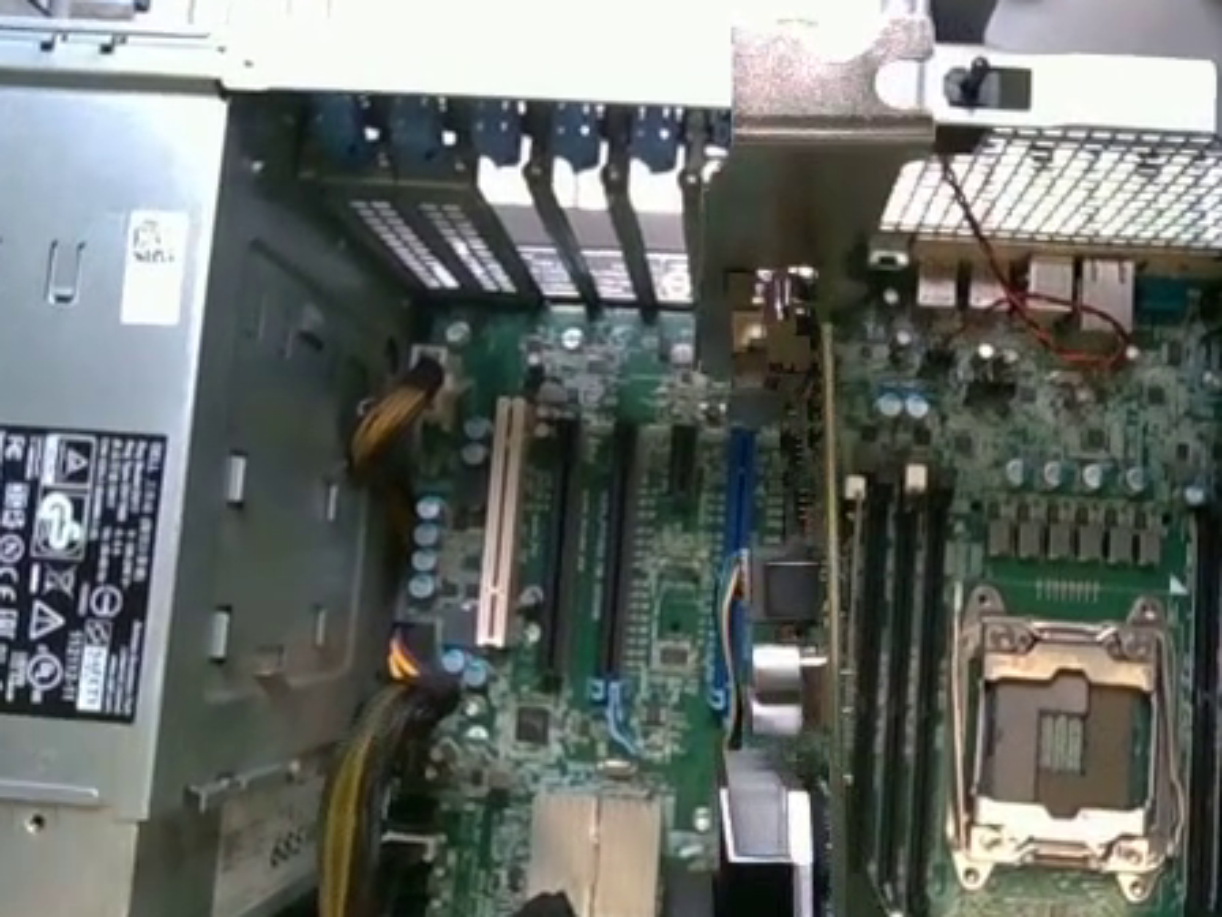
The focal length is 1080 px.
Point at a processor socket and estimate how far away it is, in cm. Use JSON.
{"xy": [1065, 779], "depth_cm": 36.6}
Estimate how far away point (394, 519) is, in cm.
38.2
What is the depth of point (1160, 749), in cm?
36.5
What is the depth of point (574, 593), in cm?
37.8
